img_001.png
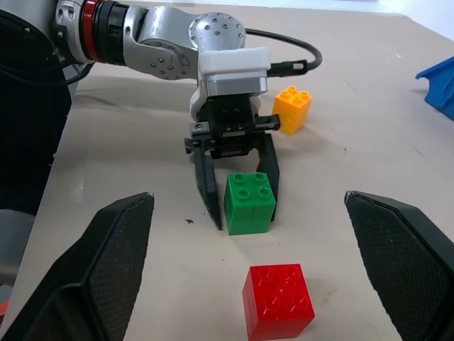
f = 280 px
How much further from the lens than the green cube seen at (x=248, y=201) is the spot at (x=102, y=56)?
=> approximately 65 mm
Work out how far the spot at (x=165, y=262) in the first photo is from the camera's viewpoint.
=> approximately 193 mm
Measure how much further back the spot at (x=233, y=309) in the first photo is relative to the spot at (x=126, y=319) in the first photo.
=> approximately 101 mm
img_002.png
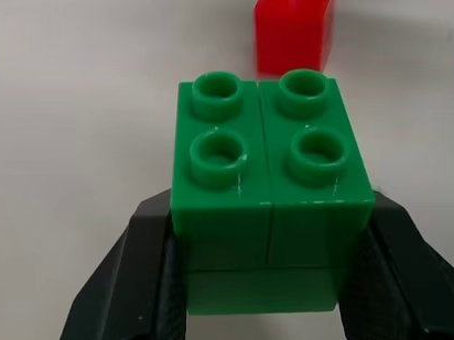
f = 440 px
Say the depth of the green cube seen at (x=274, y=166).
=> approximately 75 mm
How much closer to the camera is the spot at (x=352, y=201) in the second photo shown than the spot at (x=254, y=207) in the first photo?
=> 127 mm
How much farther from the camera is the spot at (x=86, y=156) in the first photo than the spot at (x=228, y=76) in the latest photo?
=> 171 mm
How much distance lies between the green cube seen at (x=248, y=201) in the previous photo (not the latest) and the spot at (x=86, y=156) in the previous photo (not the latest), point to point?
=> approximately 162 mm
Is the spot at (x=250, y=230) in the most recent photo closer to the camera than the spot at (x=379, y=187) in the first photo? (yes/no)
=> yes
